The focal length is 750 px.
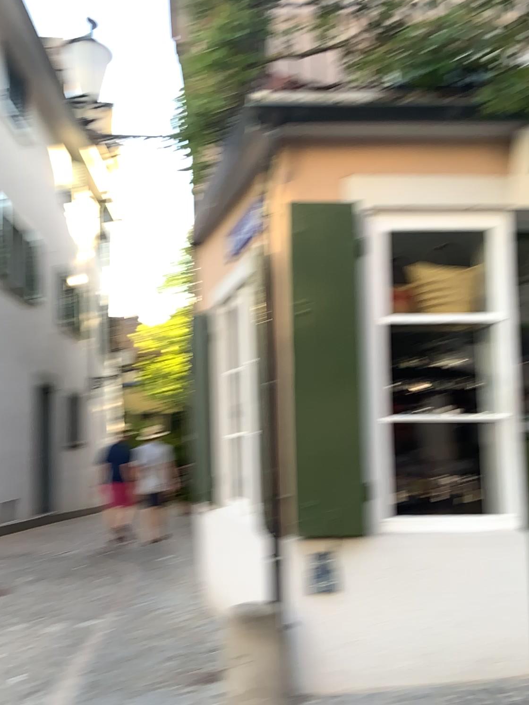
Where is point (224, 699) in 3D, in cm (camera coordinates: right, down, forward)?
(-18, 157, 338)

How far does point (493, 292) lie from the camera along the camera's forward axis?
400 cm

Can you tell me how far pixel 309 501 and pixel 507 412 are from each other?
1123mm

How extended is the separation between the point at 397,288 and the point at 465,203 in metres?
0.56

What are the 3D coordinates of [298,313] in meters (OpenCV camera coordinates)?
(0.17, -0.19, 3.77)

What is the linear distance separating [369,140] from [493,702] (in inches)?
110

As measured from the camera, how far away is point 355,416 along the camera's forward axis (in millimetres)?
3724

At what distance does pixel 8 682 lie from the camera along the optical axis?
13.4 feet

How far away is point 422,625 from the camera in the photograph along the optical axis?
3.72 m

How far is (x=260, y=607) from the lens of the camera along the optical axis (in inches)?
138

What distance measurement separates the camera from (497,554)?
3777mm

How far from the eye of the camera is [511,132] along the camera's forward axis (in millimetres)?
3961

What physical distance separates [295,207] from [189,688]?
251 centimetres

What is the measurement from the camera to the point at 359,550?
12.3ft

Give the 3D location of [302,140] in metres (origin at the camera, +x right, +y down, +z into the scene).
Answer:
(0.20, -1.12, 4.01)

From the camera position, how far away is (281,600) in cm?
375

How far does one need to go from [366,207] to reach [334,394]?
1.00 meters
